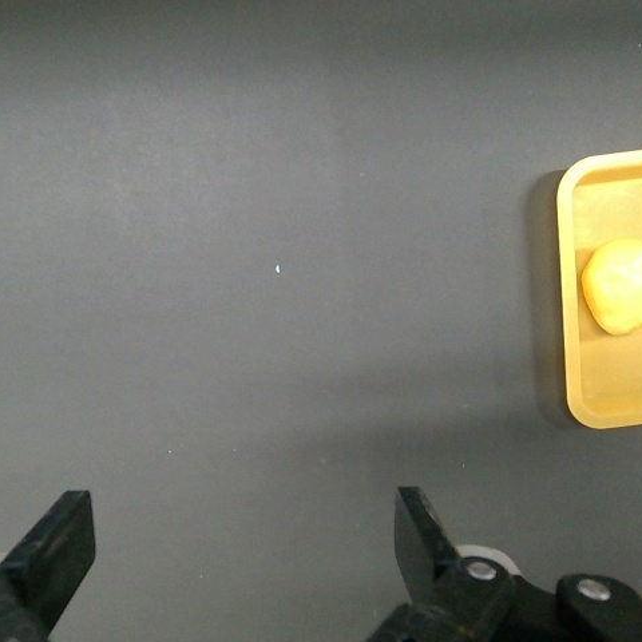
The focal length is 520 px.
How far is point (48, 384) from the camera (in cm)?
53.2
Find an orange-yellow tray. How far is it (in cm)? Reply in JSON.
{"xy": [638, 377], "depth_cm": 53.0}
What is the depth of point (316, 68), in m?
0.492
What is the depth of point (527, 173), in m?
0.505
